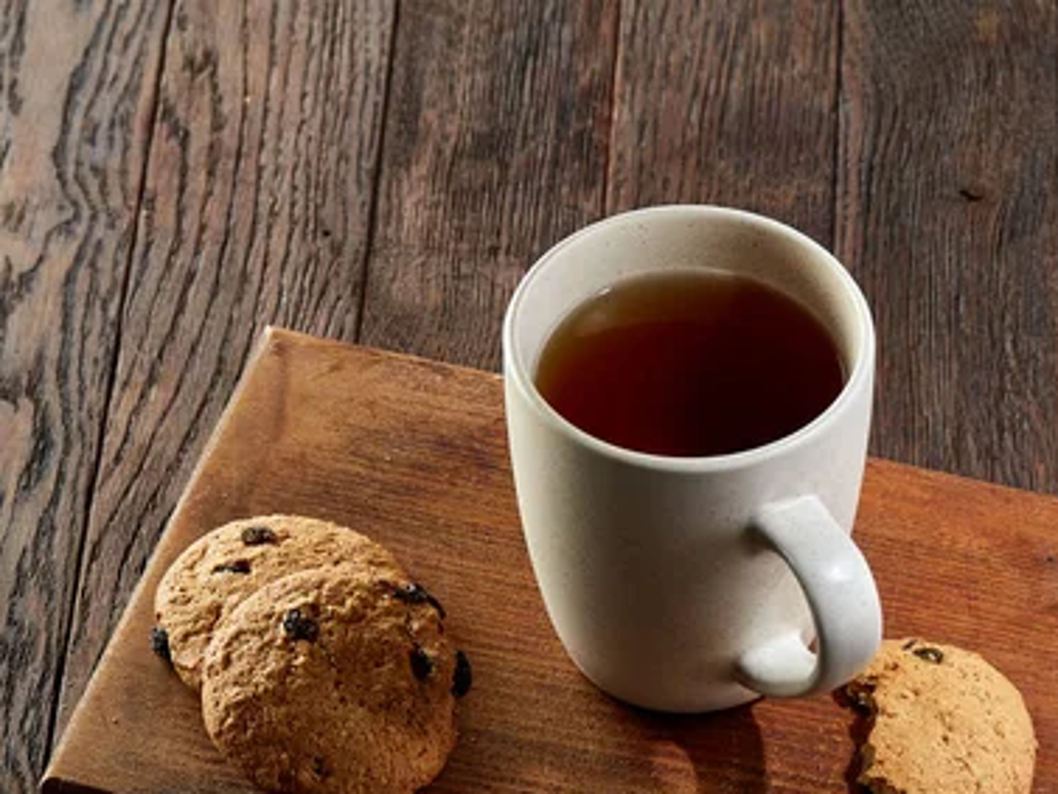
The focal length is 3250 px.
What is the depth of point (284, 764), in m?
0.786
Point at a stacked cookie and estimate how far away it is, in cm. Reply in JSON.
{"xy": [312, 660], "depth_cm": 78.8}
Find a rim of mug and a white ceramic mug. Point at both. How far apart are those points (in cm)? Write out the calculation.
Rim of mug: at (711, 458), depth: about 72.4 cm
White ceramic mug: at (694, 523), depth: about 73.6 cm
Gap in the image plane: about 1.5 cm
Depth gap = 73.6 - 72.4 = 1.2 cm
Distance = sqrt(gap in the image plane^2 + depth gap^2) = sqrt(1.5^2 + 1.2^2) = 1.9 cm
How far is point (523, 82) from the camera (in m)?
1.000
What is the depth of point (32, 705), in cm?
85.9
